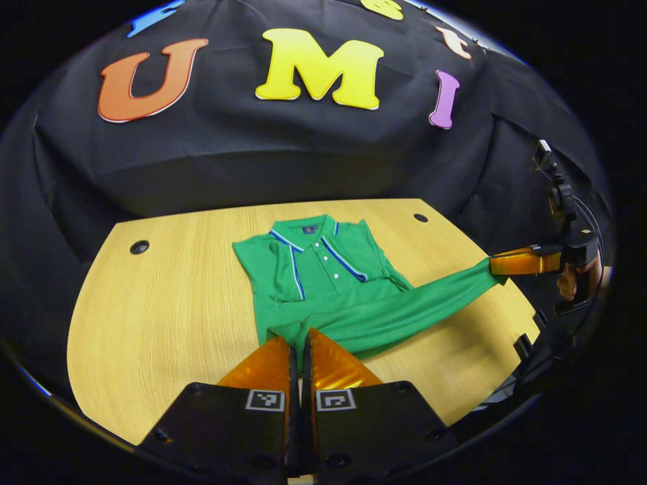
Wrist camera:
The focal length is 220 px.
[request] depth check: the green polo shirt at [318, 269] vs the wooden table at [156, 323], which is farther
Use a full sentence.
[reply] Measured from the camera, the farther of the green polo shirt at [318, 269] and the wooden table at [156, 323] is the green polo shirt.
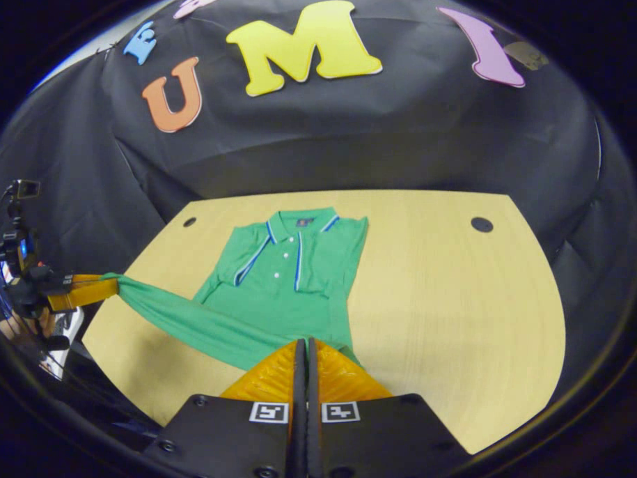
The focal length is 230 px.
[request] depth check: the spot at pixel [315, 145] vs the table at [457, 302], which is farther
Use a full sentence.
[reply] Measured from the camera, the farther of the spot at pixel [315, 145] and the table at [457, 302] is the spot at pixel [315, 145].
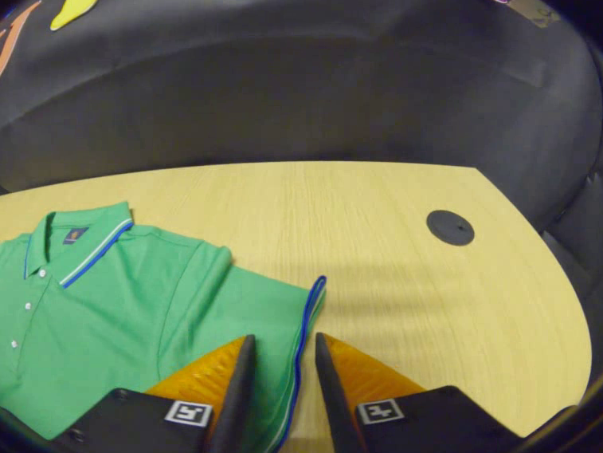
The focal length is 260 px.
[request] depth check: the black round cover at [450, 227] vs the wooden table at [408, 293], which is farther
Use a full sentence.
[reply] Measured from the camera, the farther of the black round cover at [450, 227] and the wooden table at [408, 293] is the black round cover.
